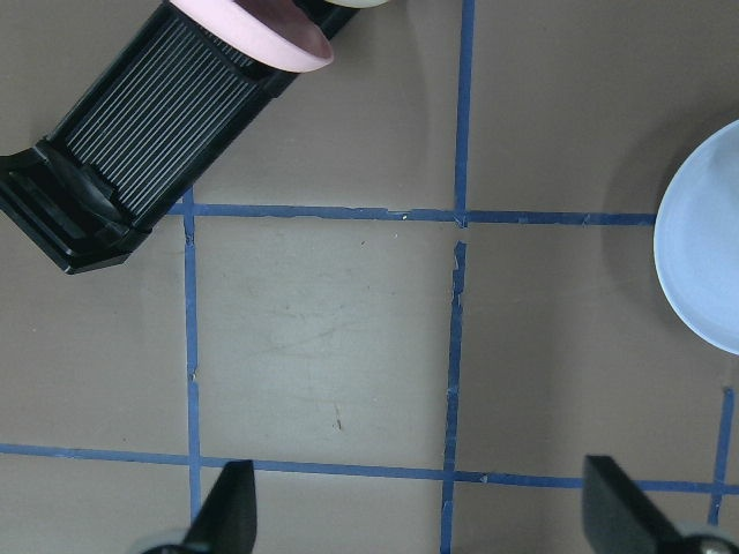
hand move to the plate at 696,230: Right by 0.254 metres, up by 0.066 metres and forward by 0.294 metres.
